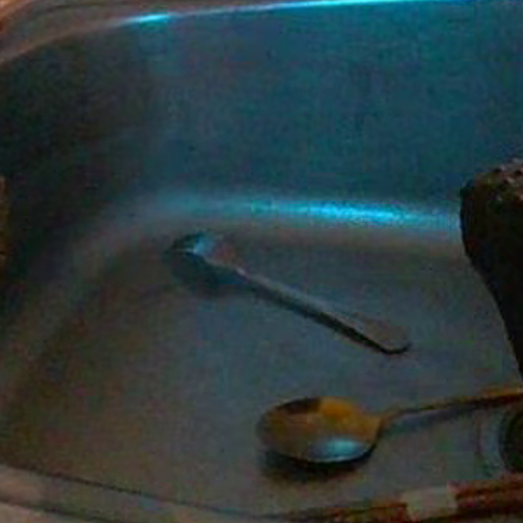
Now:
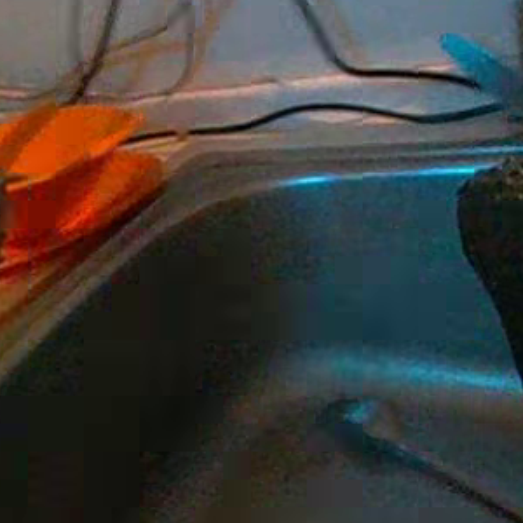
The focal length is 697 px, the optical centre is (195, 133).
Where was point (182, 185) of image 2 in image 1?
[19, 23]
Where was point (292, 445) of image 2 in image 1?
[134, 281]
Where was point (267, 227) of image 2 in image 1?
[110, 66]
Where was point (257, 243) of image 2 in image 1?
[99, 82]
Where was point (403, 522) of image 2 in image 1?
[237, 337]
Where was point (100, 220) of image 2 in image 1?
out of view
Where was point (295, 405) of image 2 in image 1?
[138, 244]
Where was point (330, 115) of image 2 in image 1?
out of view
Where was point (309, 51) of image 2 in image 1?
out of view
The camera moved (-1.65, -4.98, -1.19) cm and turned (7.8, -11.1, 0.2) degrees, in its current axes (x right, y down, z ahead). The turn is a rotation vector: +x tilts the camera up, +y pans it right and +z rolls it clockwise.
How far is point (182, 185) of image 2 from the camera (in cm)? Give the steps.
In image 1: (19, 23)
Lens distortion: small
Corrected for the turn = (19, 23) rotated by (-7.8, 11.1, -0.2) degrees = (159, 121)
Shift in y = 121 - 185 = -64 px
Pixels from centre = 121 - 133 = -12 px
Depth = (focal length × move down - pixels from centre × move ahead) / shift = (697 × (-4.98) - (-12) × (-1.19)) / (-64) = (-3471.06 - 14.28) / (-64) = -3485.34 / (-64) = 54.5 cm
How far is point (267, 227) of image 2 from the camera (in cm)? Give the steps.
In image 1: (110, 66)
Lens distortion: small
Corrected for the turn = (110, 66) rotated by (-7.8, 11.1, -0.2) degrees = (246, 162)
Shift in y = 162 - 227 = -65 px
Pixels from centre = 162 - 133 = 29 px
Depth = (focal length × move down - pixels from centre × move ahead) / shift = (697 × (-4.98) - 29 × (-1.19)) / (-65) = (-3471.06 - (-34.51)) / (-65) = -3436.55 / (-65) = 52.9 cm
